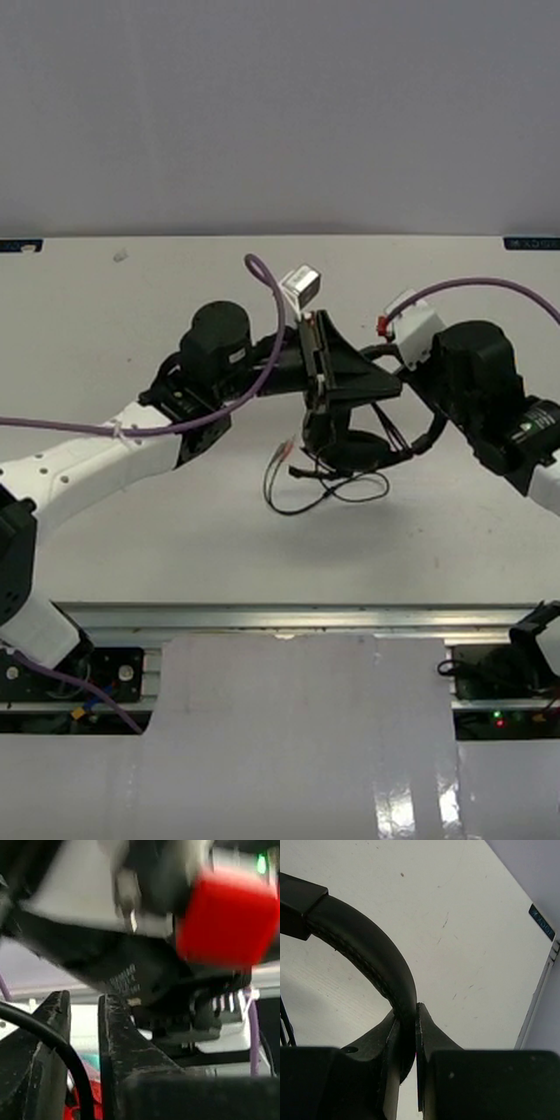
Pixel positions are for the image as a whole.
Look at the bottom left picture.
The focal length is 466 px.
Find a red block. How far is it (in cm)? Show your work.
Location: (229, 917)
Edge pixels: (212, 964), (250, 871)
Apparent size = √((250 − 212)² + (964 − 871)²) = 100 px
Actual size ≈ 2.2 cm
Distance from the camera = focal length × actual size ÷ apparent size = 466 × 2.2 ÷ 100 = 10.3 cm
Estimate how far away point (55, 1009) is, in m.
0.125
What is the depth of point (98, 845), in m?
0.122
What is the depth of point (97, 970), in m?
0.207
